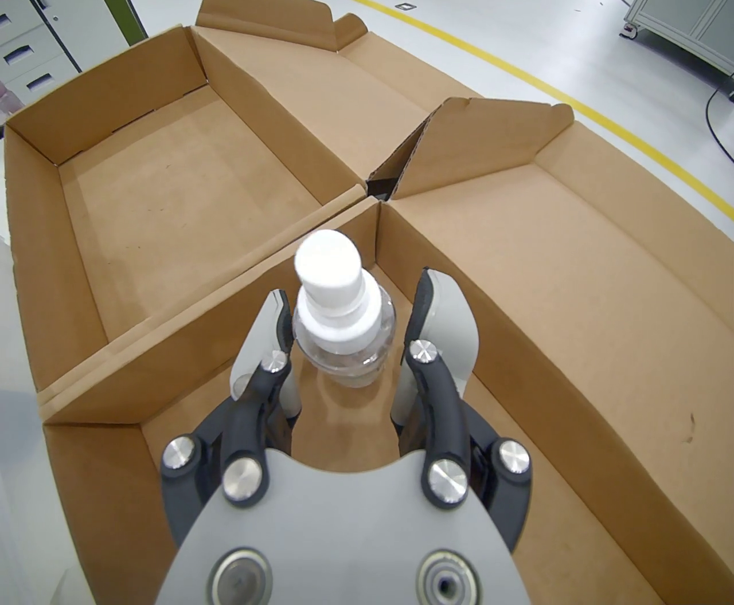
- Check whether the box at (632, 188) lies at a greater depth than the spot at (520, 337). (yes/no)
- yes
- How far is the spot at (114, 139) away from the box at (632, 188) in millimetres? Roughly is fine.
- I'd say 541 millimetres.
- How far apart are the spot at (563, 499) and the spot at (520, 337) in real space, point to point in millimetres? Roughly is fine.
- They're about 113 millimetres apart.
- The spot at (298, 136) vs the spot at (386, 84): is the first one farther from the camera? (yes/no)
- no
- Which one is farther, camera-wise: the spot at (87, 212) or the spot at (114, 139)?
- That would be the spot at (114, 139).
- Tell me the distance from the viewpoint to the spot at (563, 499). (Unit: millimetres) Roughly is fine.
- Estimated at 150 millimetres.
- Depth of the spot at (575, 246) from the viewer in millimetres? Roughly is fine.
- About 181 millimetres from the camera.
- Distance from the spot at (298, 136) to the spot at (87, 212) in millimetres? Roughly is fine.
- Somewhere around 232 millimetres.
